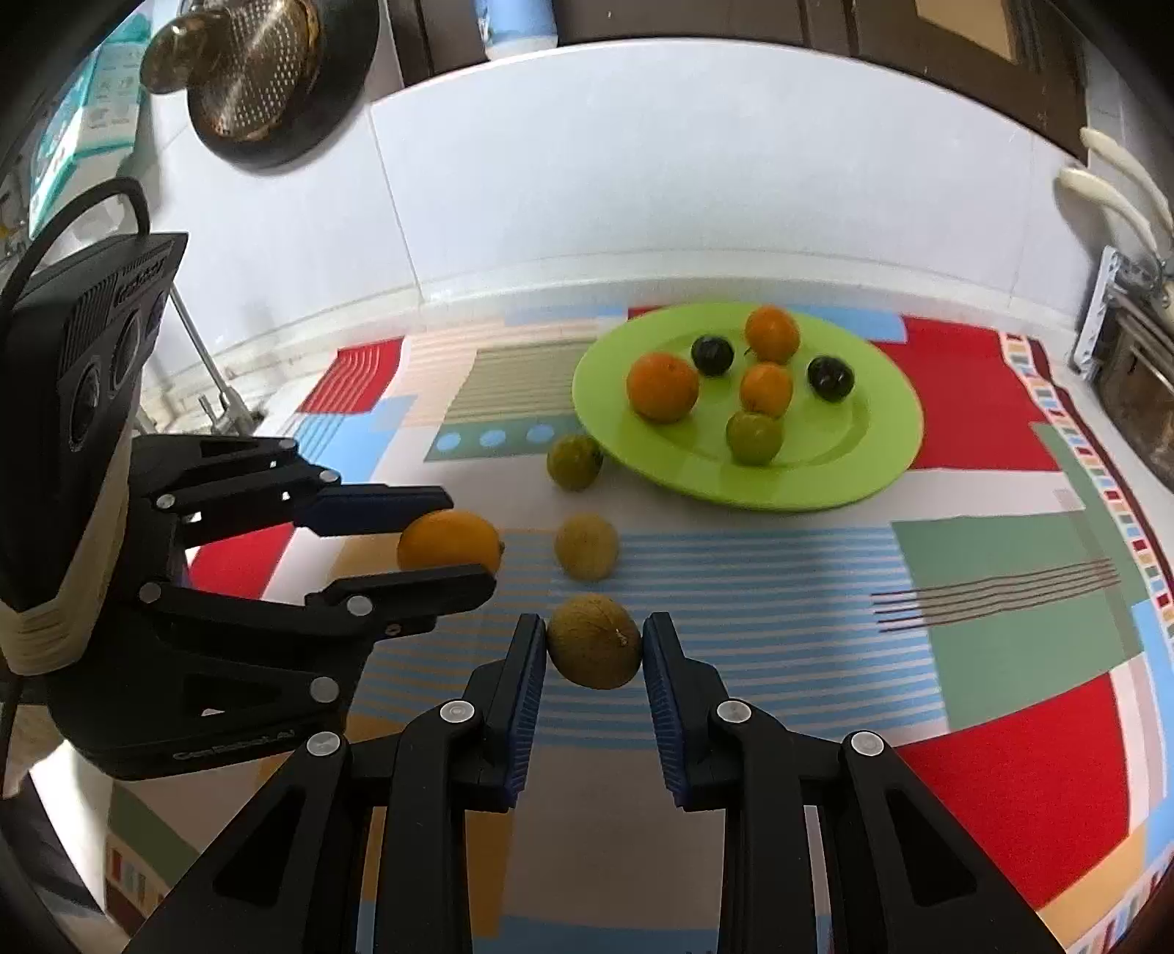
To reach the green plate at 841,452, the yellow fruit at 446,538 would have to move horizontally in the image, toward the right.
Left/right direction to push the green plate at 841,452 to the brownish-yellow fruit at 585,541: left.
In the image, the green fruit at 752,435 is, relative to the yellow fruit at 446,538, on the right.
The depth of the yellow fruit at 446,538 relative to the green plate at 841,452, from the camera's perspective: closer.
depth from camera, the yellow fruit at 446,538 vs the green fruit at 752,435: closer
